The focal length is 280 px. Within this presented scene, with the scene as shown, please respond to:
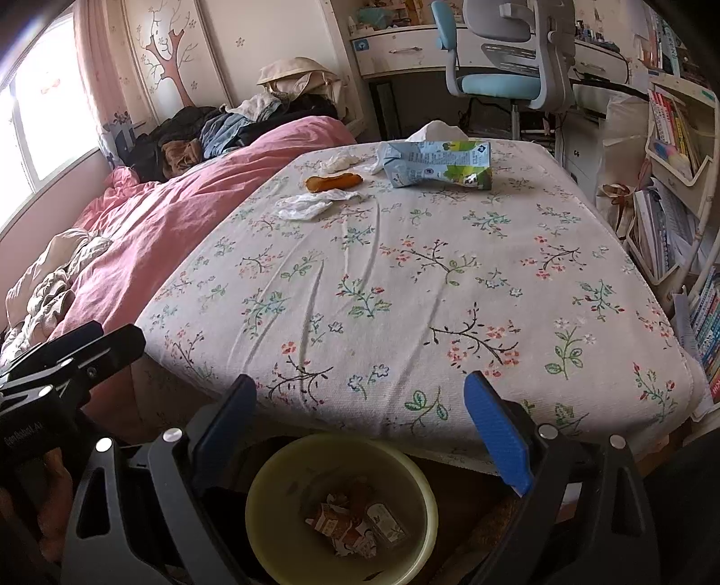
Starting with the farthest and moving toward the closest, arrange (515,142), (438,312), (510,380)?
(515,142) > (438,312) > (510,380)

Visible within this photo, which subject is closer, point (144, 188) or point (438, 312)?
point (438, 312)

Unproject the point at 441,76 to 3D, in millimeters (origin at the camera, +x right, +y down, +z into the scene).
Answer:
(449, -1246, 1097)

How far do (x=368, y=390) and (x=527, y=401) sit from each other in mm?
83

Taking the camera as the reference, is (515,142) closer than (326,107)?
Yes

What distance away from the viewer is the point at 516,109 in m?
0.66

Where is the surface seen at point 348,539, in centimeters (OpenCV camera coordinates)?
(-1.8, 38.8, 33.0)

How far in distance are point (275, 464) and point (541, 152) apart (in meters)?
0.60

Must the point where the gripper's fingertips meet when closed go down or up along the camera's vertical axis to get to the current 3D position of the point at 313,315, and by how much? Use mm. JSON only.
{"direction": "up", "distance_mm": 27}

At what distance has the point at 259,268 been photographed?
0.826ft

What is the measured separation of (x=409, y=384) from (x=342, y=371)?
0.124ft

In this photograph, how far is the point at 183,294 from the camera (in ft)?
0.83

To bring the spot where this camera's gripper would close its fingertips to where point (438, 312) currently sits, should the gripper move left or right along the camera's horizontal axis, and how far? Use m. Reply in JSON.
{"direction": "right", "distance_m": 0.048}

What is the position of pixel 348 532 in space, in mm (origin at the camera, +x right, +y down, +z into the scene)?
(-19, 374, 335)

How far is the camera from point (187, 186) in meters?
0.49

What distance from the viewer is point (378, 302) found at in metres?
0.18

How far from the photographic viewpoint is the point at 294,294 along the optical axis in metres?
0.21

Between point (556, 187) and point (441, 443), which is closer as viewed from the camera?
point (441, 443)

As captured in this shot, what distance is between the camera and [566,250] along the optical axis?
174mm

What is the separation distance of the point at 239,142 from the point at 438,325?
0.95 metres

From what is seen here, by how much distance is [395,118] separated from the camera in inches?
52.83

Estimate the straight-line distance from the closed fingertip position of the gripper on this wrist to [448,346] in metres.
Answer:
0.05

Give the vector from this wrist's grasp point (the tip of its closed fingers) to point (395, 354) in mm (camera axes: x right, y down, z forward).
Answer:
(19, -7, 23)

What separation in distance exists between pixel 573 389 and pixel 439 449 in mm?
79

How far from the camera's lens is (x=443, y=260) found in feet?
0.66

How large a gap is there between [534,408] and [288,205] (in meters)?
0.34

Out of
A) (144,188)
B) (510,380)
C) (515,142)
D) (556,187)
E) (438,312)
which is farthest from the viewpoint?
(144,188)
